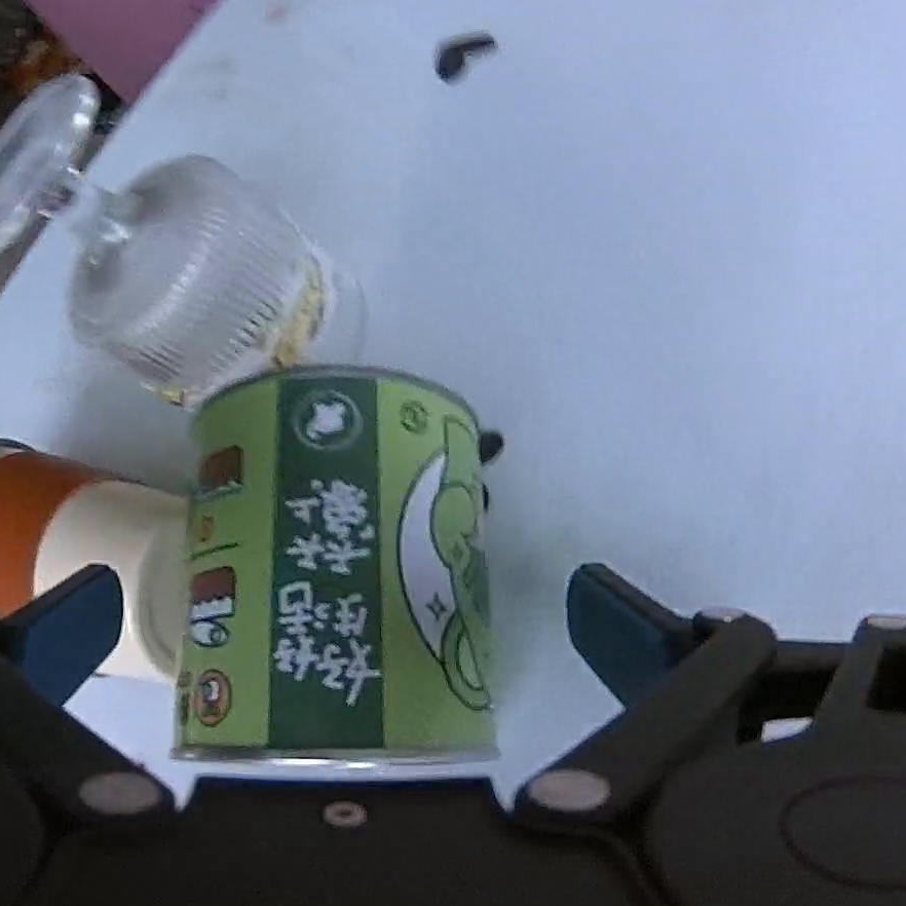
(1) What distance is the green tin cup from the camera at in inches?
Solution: About 5.4 in
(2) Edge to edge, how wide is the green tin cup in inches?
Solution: About 2.5 in
